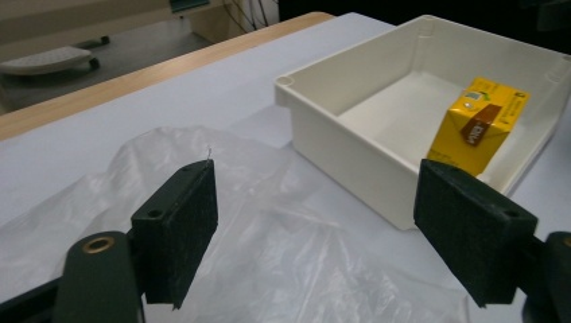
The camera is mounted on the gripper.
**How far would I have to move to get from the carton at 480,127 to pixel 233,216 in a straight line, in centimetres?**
20 cm

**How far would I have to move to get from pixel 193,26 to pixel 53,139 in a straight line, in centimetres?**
184 cm

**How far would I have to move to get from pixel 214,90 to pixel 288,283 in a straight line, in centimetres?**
29 cm

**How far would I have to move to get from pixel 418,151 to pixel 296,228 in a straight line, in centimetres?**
17 cm

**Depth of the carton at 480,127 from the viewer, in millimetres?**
195 mm

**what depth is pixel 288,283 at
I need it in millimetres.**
220 mm

